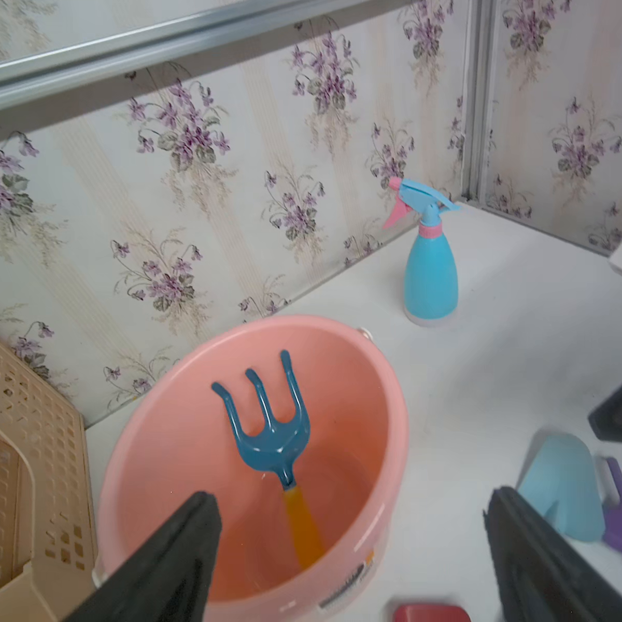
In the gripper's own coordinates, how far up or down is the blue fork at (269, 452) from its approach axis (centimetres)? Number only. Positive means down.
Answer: 16.8
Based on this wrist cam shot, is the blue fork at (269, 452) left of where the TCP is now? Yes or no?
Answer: Yes
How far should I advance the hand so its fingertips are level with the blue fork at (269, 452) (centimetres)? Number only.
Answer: 16.7
